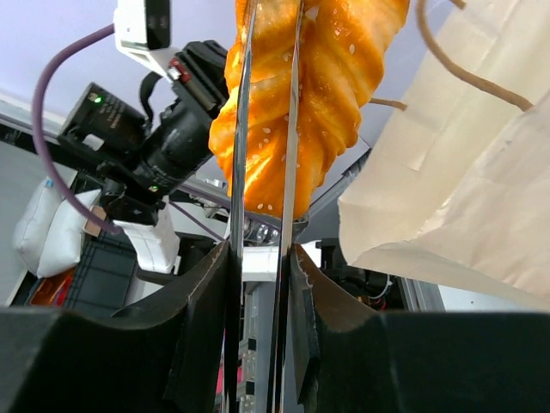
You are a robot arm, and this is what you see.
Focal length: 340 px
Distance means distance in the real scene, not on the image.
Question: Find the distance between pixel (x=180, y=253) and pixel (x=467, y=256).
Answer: 19 in

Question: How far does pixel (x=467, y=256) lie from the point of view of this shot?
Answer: 9 in

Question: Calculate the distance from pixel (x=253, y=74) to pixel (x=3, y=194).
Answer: 117 in

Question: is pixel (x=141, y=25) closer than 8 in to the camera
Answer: no

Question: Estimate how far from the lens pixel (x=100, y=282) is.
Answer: 87 in

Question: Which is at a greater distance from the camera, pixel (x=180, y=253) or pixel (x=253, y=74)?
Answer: pixel (x=180, y=253)

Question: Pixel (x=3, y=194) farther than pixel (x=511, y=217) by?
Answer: 86 in

